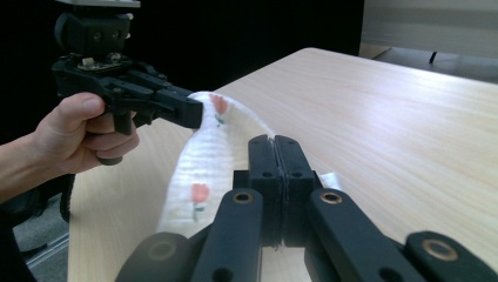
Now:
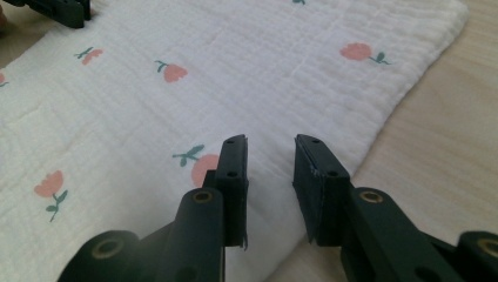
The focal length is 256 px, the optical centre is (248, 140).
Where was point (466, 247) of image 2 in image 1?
on the gripper
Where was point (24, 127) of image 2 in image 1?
out of view
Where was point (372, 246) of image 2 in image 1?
on the gripper
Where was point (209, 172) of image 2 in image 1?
on the gripper
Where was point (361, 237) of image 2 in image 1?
on the gripper
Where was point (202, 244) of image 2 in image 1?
on the gripper
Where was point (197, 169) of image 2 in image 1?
out of view
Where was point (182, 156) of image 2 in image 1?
out of view
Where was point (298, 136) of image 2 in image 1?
on the gripper
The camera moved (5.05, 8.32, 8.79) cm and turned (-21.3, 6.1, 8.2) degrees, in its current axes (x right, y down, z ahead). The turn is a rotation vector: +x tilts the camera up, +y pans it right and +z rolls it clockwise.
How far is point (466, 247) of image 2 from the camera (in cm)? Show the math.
Match in image 1: it moves with the camera, so can't triangulate
Estimated depth ~ 5.4 cm
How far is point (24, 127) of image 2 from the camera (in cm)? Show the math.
Match in image 1: out of view, so can't triangulate
Estimated depth ~ 17.8 cm
